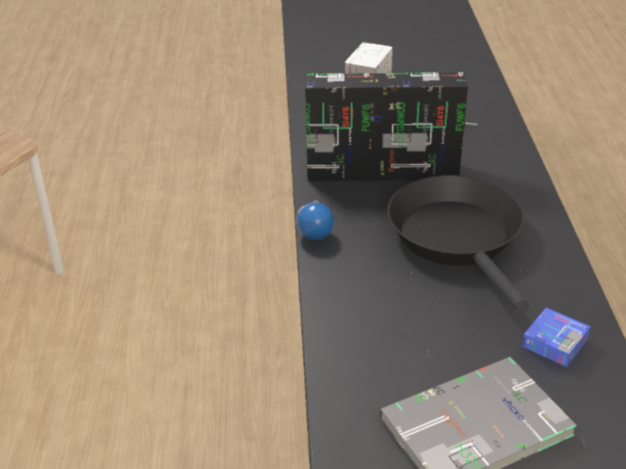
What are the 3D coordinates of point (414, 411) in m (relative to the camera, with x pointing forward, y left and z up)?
(1.310, -0.142, -0.250)

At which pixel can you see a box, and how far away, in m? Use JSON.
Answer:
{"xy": [556, 336], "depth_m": 1.416}

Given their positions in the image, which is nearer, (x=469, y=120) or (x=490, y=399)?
(x=490, y=399)

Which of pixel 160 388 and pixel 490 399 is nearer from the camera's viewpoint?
pixel 490 399

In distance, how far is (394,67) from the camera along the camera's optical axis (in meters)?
2.20

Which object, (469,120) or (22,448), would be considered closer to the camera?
(469,120)

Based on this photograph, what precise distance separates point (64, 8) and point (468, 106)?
9.913 feet

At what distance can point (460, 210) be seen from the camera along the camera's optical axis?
1726mm

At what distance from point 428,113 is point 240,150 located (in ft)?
5.83

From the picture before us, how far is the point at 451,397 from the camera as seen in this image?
133.1cm

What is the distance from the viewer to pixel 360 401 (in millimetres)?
1356

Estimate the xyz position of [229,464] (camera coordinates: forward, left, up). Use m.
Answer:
(2.272, 0.204, -0.562)

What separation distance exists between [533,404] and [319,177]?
67.7 cm

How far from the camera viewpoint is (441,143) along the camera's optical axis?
1.76 m

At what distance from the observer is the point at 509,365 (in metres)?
1.38

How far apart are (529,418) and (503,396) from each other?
0.05 meters

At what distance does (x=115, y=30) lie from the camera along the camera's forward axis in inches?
169.00

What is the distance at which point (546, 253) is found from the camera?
1625 mm
